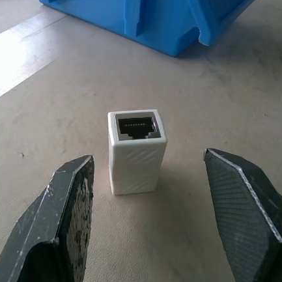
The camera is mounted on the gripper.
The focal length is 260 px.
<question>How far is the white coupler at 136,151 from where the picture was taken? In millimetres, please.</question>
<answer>Looks like 95 millimetres.</answer>
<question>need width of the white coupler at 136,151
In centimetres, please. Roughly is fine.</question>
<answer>The white coupler at 136,151: about 2 centimetres.</answer>
